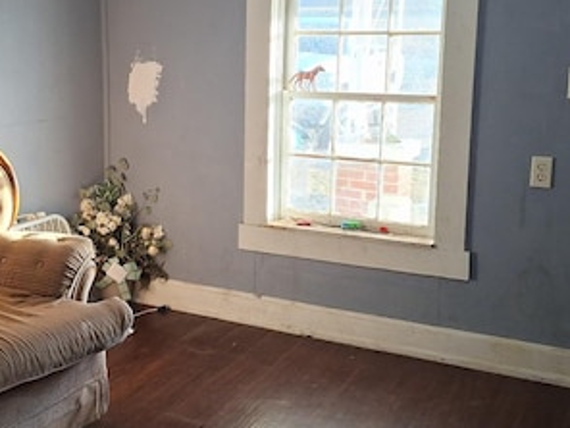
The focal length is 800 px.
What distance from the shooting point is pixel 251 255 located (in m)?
3.91

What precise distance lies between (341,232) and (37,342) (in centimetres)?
170

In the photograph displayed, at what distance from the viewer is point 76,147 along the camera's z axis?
392cm

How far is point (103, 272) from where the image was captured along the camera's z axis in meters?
3.92

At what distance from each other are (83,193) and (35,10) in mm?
938

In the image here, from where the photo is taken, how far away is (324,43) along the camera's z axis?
3.67 metres

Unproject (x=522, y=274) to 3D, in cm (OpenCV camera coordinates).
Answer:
(95, 25, 343)

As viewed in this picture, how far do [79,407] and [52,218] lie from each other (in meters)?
1.20

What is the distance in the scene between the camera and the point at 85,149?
3990mm

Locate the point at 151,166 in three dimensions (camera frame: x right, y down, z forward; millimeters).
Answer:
(-689, -243, 4044)

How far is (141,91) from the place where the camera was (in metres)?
3.99

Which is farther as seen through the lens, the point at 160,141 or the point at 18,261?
the point at 160,141

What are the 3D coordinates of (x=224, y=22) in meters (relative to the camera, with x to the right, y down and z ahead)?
(-0.29, -0.91, 3.75)

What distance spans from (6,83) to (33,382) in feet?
5.24

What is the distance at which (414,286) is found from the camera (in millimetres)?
3619

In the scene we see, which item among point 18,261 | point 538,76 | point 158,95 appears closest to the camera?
point 18,261

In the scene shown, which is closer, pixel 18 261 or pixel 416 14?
pixel 18 261

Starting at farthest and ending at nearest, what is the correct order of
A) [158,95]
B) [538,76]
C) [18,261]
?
[158,95] → [538,76] → [18,261]

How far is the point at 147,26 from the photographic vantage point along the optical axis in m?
3.91

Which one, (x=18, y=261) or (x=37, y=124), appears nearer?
(x=18, y=261)

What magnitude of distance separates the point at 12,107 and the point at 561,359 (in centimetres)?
257

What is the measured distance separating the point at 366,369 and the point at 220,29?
1.68 m

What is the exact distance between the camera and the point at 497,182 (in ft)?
11.2
